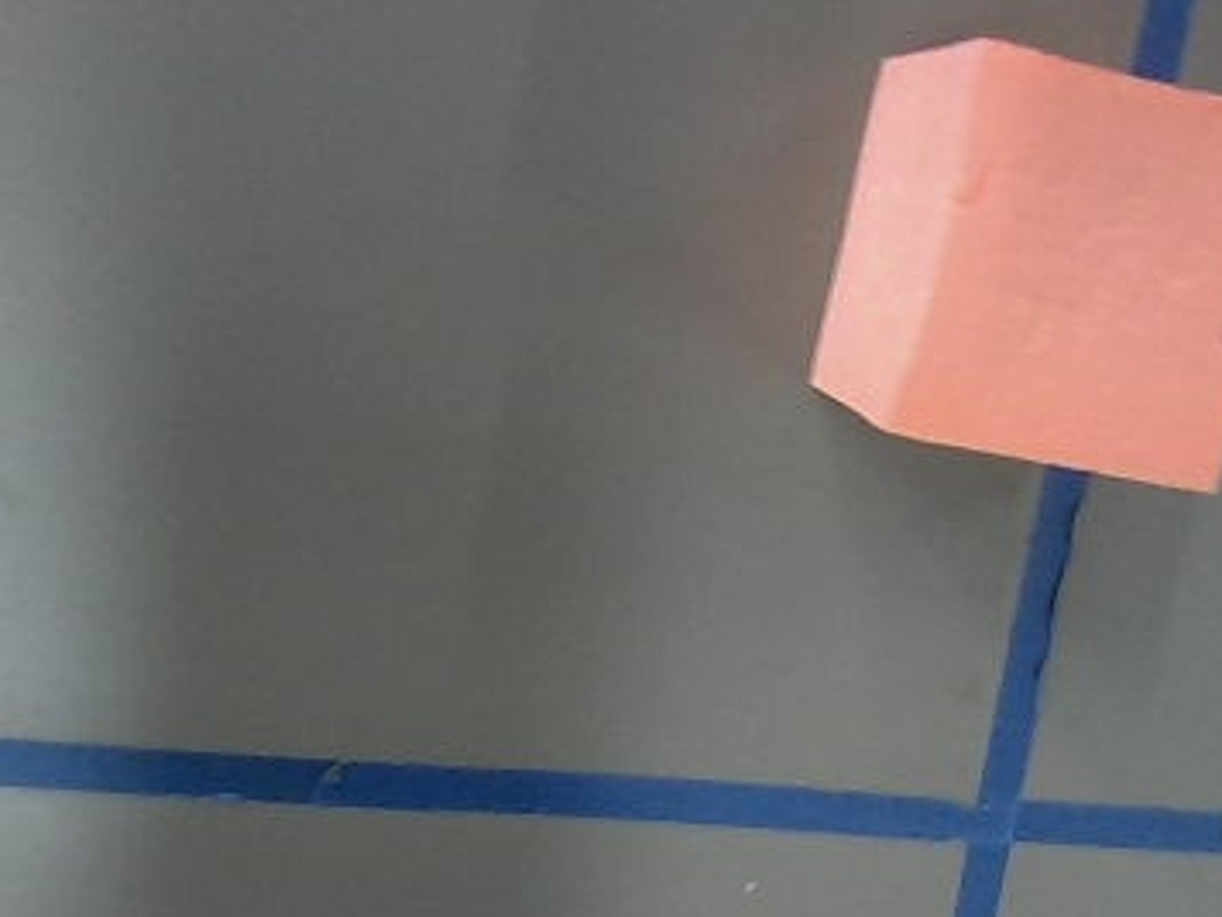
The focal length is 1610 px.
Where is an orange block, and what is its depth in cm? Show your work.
Position in the image: (1069, 228)
Opposite edges: (1013, 456), (1102, 71)
Apparent size = √((1102 − 1013)² + (456 − 71)²) = 395 px
Physical size ≈ 6.2 cm
Depth = focal length × physical size / apparent size = 1610 × 6.2 / 395 = 25.3 cm
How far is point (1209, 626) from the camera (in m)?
0.347
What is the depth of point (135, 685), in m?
0.309
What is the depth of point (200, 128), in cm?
28.5
